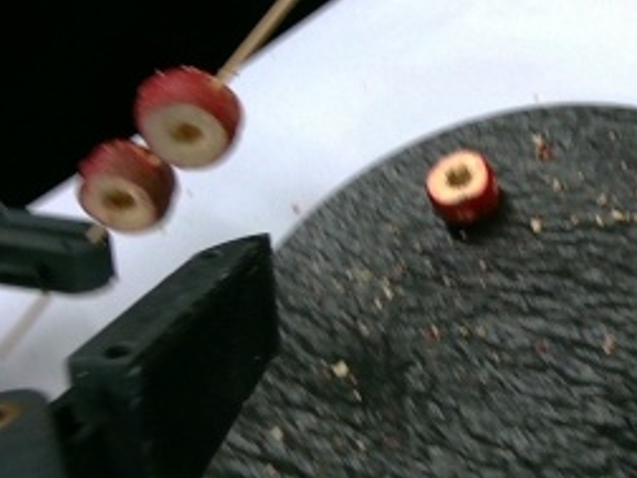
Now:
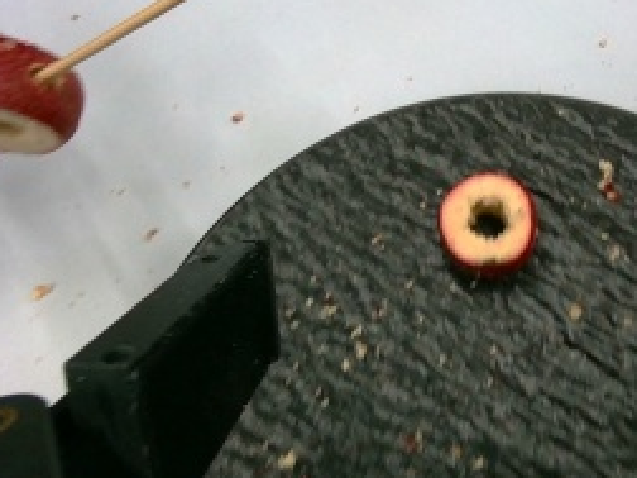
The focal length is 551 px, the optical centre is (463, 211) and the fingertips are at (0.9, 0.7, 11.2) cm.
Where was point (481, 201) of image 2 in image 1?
[452, 167]
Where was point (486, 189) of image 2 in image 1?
[455, 160]
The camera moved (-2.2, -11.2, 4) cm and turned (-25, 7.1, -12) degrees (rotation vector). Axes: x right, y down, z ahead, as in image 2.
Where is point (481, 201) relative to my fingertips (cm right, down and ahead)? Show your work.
In image 1: (452, 167)
Lens distortion: small
With the camera's turn undone = (452, 167) rotated by (25, -7.1, 12) degrees = (415, -111)
Parallax in y = -111 - 201 = -312 px
Pixels from centre = -111 - 211 = -322 px
Depth = (focal length * move down - pixels from centre * move ahead) / parallax = (551 * (-11.2) - (-322) * 4) / (-312) = (-6171.2 - (-1288)) / (-312) = -4883.2 / (-312) = 15.7 cm
Right of the camera = (x - centre x) * depth / focal length = (481 - 463) * 15.7 / 551 = 0.5 cm
Down from the camera = (y - centre y) * depth / focal length = (201 - 211) * 15.7 / 551 = -0.3 cm
Offset = (right, down, depth) - fingertips = (0.5, -0.3, 15.7) - (0.9, 0.7, 11.2) = (-0.4, -1.0, 4.5) cm
If I closed now, would that point be between the fingertips? no
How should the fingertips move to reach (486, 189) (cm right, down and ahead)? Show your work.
In image 1: (455, 160)
Lens distortion: small
With the camera's turn undone = (455, 160) rotated by (25, -7.1, 12) degrees = (420, -120)
Parallax in y = -120 - 189 = -309 px
Pixels from centre = -120 - 211 = -331 px
Depth = (focal length * move down - pixels from centre * move ahead) / parallax = (551 * (-11.2) - (-331) * 4) / (-309) = (-6171.2 - (-1324)) / (-309) = -4847.2 / (-309) = 15.7 cm
Right of the camera = (x - centre x) * depth / focal length = (486 - 463) * 15.7 / 551 = 0.7 cm
Down from the camera = (y - centre y) * depth / focal length = (189 - 211) * 15.7 / 551 = -0.6 cm
Offset = (right, down, depth) - fingertips = (0.7, -0.6, 15.7) - (0.9, 0.7, 11.2) = (-0.2, -1.3, 4.5) cm
If I closed now, would that point be between the fingertips? no
